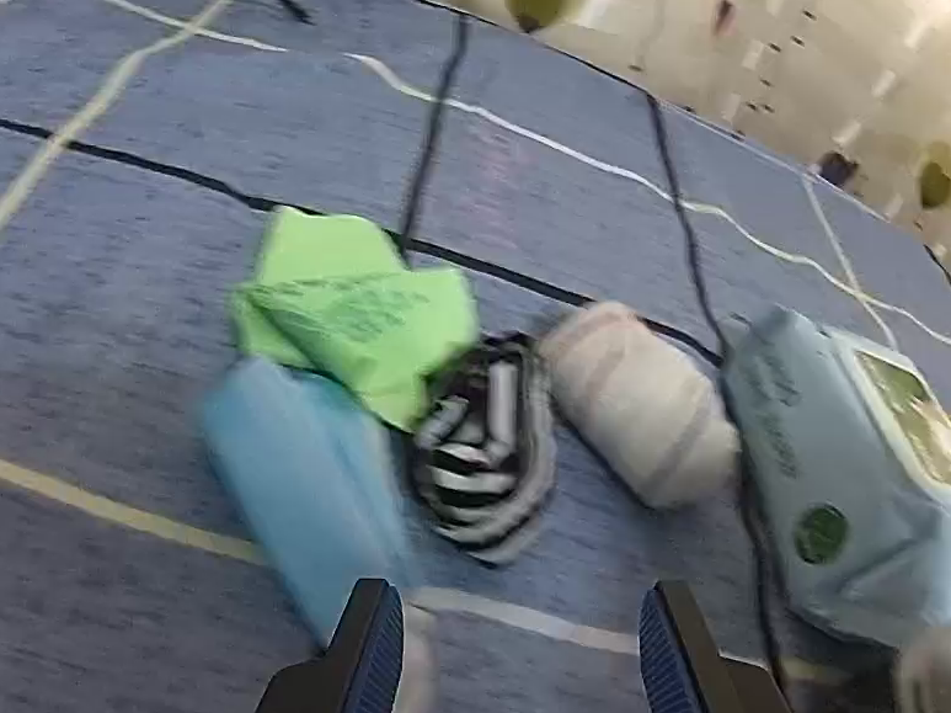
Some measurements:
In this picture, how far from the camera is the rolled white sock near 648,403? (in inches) About 10.6 in.
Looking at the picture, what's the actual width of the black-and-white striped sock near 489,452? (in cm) I'd put it at 4.8 cm.
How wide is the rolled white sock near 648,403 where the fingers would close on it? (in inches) 2.1 in wide.
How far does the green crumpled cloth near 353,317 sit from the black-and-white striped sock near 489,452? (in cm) Around 7.4 cm.
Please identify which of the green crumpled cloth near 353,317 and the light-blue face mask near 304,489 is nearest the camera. The light-blue face mask is nearer the lens.
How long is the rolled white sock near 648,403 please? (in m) Roughly 0.088 m.
